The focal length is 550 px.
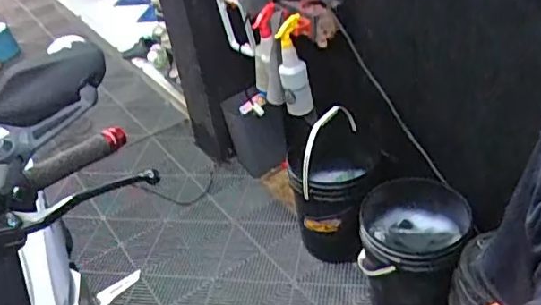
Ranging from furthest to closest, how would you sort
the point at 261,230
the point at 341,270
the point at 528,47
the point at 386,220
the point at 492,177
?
the point at 261,230
the point at 341,270
the point at 386,220
the point at 492,177
the point at 528,47

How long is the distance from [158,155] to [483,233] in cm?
152.2

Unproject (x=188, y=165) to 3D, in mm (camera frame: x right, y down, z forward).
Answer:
(-347, 53, 2333)

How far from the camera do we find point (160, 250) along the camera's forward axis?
1.965m

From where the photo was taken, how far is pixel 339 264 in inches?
69.00

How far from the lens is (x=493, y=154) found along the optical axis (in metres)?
1.288

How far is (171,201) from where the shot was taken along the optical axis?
217.3 cm

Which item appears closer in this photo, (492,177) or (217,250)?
(492,177)

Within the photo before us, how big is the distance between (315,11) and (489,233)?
0.744 meters

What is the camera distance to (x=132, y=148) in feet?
7.827

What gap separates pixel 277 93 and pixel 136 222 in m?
0.958

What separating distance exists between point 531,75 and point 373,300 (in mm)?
815

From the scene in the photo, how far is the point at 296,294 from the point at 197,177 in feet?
2.455

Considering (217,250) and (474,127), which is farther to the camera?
(217,250)

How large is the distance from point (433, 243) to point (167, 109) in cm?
149.7

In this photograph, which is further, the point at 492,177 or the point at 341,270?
the point at 341,270

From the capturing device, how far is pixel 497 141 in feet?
4.202

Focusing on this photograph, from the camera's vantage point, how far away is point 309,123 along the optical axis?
1.640 m

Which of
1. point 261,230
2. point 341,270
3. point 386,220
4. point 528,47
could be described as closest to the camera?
point 528,47

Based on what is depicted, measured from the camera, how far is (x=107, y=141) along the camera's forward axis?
744 millimetres

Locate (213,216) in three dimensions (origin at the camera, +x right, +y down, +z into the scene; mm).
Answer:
(-210, 234, 2027)

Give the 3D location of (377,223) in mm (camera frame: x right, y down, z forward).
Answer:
(301, 199, 1537)

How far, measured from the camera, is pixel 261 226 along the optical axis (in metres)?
1.959
